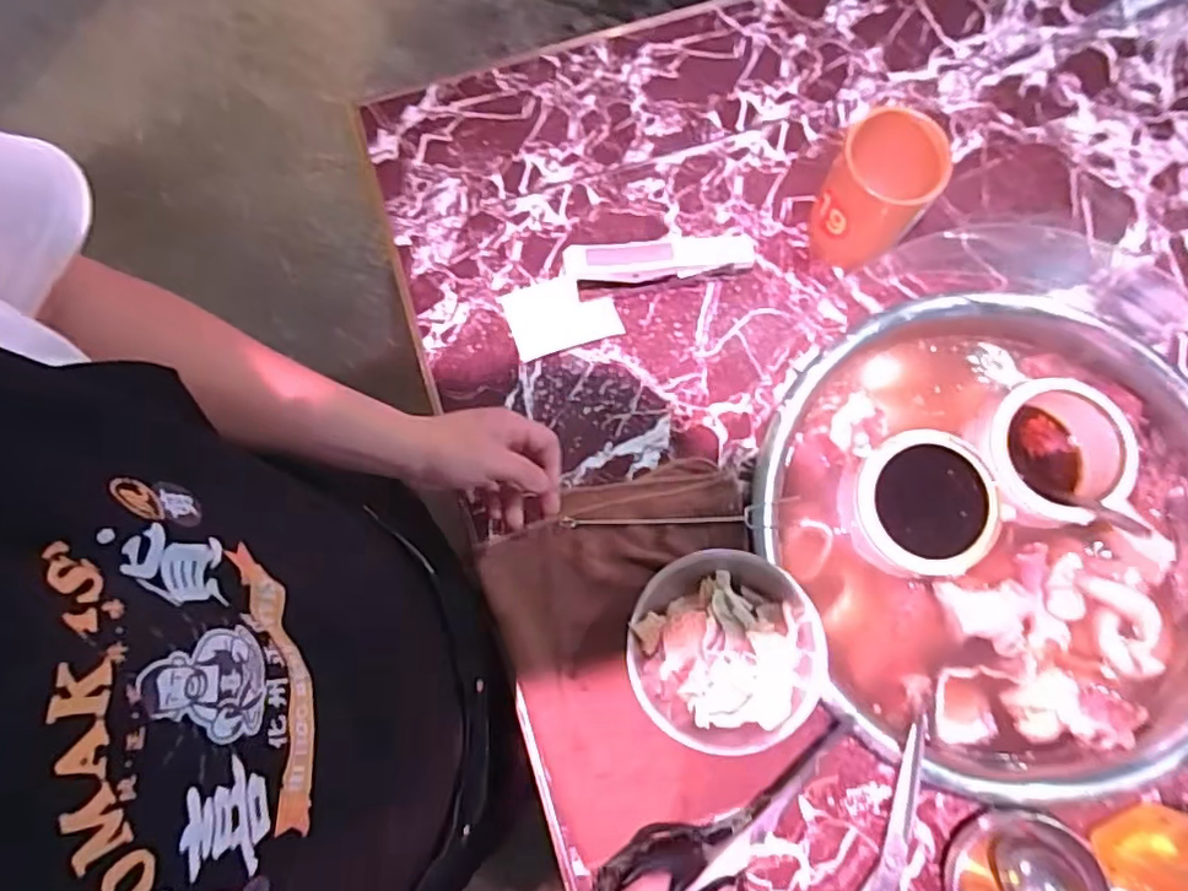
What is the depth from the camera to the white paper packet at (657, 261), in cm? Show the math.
Opposite edges: (561, 268), (754, 252)
Actual size parallel to the image plane ≈ 17.7 cm
Size in pixels = √((754 − 561)² + (268 − 252)²) = 194 px
Focal length ≈ 700 px
Depth = focal length × actual size / size in pixels = 700 × 17.7 / 194 = 63.9 cm
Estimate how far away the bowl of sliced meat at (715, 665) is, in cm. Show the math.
Opposite edges: (723, 548), (723, 757)
Actual size parallel to the image plane ≈ 16.9 cm
Size in pixels = 757 − 548 = 209 px
Depth = focal length × actual size / size in pixels = 700 × 16.9 / 209 = 56.6 cm
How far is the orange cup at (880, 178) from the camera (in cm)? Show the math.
Opposite edges: (919, 112), (843, 269)
Actual size parallel to the image plane ≈ 15.2 cm
Size in pixels = √((919 − 843)² + (269 − 112)²) = 174 px
Depth = focal length × actual size / size in pixels = 700 × 15.2 / 174 = 61.1 cm
